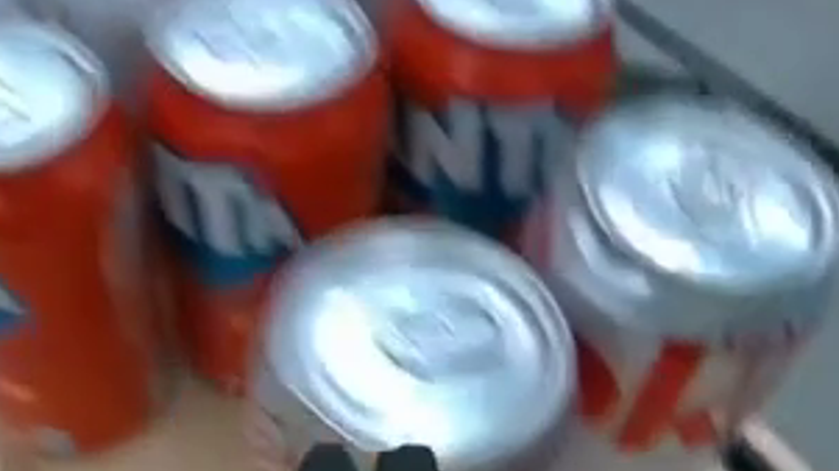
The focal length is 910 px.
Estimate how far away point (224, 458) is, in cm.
29.4
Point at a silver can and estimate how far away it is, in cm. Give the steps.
Position in the image: (687, 227)
Endpoints: (528, 253), (762, 405)
Size in pixels = √((762 − 528)² + (405 − 253)²) = 279 px
True size ≈ 6.2 cm
Distance from the camera = focal length × true size / size in pixels = 910 × 6.2 / 279 = 20.2 cm
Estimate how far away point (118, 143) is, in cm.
22.3
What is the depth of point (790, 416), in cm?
133.9
